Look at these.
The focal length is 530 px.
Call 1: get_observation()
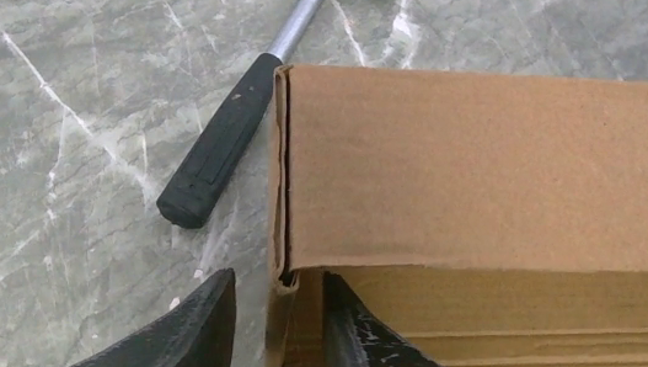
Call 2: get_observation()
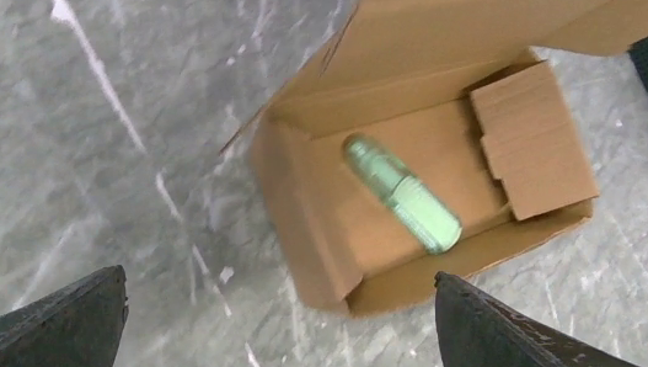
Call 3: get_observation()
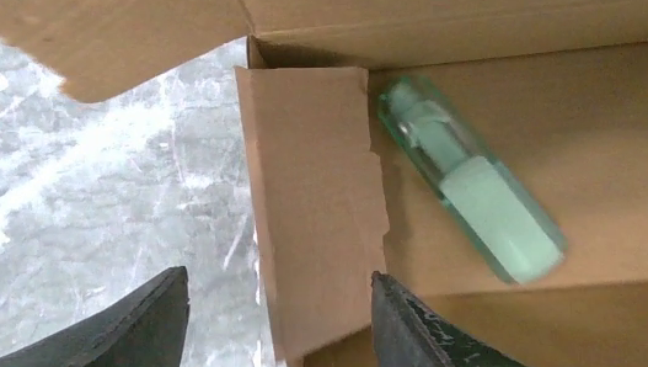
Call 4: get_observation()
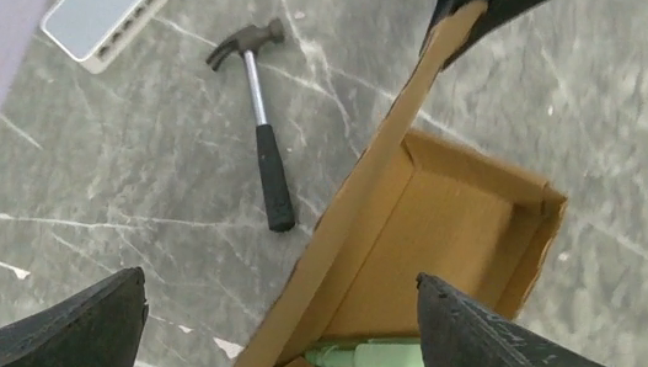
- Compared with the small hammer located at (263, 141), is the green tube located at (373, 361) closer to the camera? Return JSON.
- {"result": true}
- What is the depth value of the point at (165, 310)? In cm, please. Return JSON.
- {"result_cm": 38.1}
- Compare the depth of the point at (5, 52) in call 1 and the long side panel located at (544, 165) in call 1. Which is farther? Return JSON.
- {"result": "point at (5, 52) in call 1"}
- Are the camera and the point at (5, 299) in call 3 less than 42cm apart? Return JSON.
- {"result": true}
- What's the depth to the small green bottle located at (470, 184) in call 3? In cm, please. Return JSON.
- {"result_cm": 18.8}
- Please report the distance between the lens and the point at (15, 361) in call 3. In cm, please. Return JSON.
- {"result_cm": 7.8}
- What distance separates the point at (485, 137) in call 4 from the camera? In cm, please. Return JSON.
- {"result_cm": 37.0}
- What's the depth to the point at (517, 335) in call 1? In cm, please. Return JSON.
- {"result_cm": 18.5}
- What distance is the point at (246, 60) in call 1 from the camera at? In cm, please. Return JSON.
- {"result_cm": 23.7}
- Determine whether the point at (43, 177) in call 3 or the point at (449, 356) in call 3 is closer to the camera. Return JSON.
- {"result": "point at (449, 356) in call 3"}
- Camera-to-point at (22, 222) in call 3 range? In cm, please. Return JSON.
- {"result_cm": 21.2}
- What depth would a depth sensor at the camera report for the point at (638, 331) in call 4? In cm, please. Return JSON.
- {"result_cm": 31.3}
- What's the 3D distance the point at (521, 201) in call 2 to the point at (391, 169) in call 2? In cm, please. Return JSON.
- {"result_cm": 8.9}
